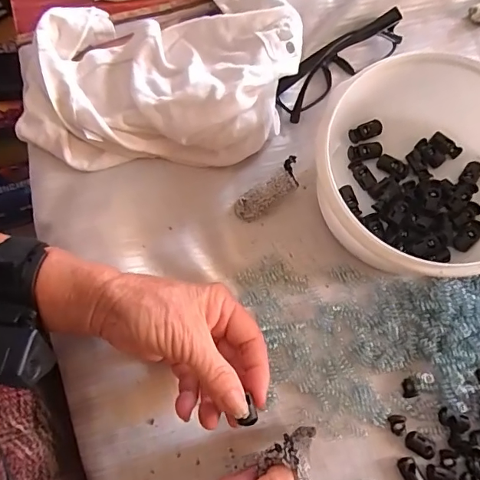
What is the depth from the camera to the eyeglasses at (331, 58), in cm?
38.9
